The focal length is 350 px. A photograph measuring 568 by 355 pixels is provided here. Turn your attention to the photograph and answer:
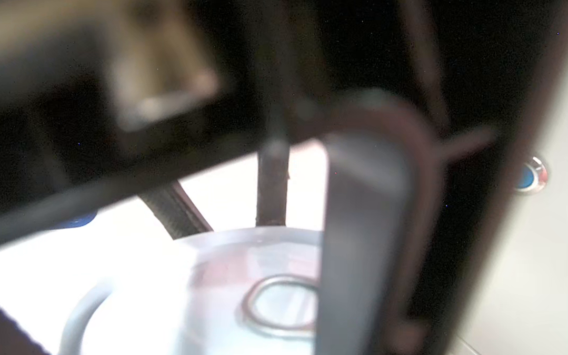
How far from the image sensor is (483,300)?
0.277m

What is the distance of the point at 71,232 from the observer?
379 mm

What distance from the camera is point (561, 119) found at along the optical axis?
197 millimetres

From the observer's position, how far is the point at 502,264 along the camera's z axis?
255mm

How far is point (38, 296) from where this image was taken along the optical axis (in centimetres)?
32.2

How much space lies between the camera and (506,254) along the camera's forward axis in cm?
24.9

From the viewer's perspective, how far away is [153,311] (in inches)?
3.07
